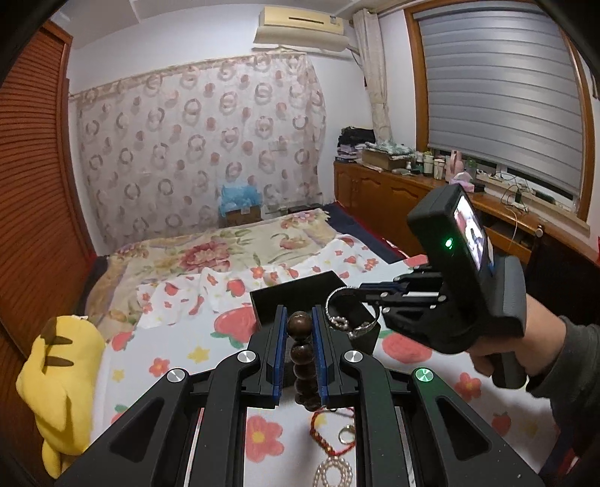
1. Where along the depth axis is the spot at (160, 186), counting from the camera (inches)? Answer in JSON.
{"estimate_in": 65.8}
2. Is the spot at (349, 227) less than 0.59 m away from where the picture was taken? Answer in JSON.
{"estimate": false}
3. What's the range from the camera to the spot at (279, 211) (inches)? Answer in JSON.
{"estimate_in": 86.3}
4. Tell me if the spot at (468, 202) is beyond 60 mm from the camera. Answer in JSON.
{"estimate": true}
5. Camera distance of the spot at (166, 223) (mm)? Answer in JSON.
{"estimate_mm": 1830}
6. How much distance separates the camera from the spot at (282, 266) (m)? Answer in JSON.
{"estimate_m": 0.871}
